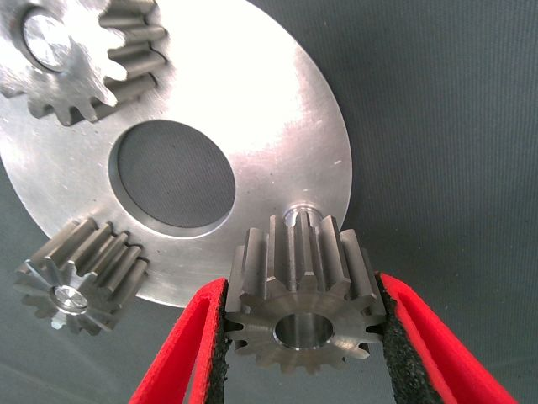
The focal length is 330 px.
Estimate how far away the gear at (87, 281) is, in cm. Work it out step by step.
Actual span ≈ 3.8 cm
Opposite edges: (48, 241), (120, 314)
Span in the image = sqrt((120 - 48)^2 + (314 - 241)^2) = 103 px
Distance from the camera = focal length * actual span / span in the image = 330 * 3.8 / 103 = 12.2 cm
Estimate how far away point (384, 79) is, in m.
0.105
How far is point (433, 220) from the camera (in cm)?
13.0
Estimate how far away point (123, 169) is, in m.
0.128
